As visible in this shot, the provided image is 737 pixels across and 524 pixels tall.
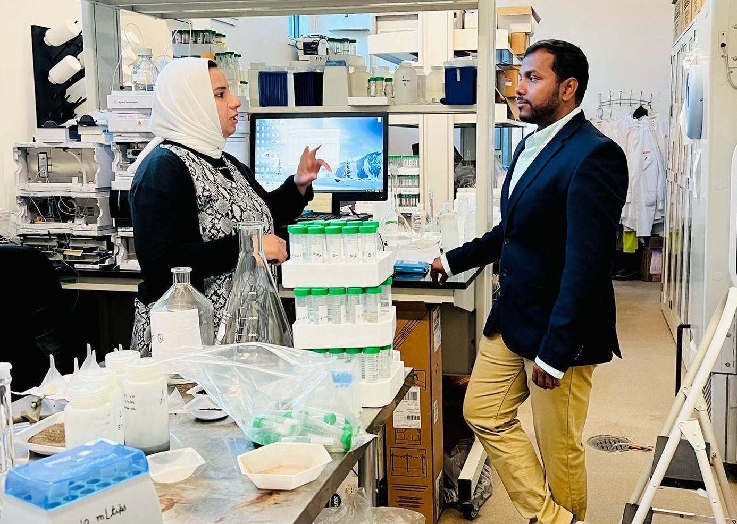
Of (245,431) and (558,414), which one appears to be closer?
(245,431)

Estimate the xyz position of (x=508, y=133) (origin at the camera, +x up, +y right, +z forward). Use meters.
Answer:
(1.20, 1.31, 7.04)

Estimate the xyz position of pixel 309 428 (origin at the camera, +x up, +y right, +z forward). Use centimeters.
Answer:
(-30, -11, 137)

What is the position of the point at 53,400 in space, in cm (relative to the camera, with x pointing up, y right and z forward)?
(-29, -66, 159)

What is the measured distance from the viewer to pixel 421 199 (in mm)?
5348

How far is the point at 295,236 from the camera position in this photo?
62.9 inches

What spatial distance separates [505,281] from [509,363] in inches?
10.4

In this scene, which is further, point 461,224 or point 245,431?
point 461,224

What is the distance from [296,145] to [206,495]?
7.74 ft

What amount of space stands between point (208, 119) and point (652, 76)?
6.98 metres

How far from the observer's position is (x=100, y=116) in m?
3.12

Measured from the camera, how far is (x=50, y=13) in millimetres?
3848

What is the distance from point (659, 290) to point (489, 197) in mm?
4883

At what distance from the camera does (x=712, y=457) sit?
2.35 m

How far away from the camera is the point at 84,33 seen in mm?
3369

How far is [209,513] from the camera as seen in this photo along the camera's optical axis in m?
1.13

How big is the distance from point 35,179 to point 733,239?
8.82 feet

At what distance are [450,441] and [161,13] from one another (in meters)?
2.34

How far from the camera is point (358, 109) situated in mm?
3396

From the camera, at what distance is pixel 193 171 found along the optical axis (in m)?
2.13

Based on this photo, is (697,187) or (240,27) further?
(240,27)

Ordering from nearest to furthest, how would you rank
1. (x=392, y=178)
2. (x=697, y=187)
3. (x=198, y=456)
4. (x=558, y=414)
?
(x=198, y=456) → (x=558, y=414) → (x=697, y=187) → (x=392, y=178)

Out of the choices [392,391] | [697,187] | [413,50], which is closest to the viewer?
[392,391]
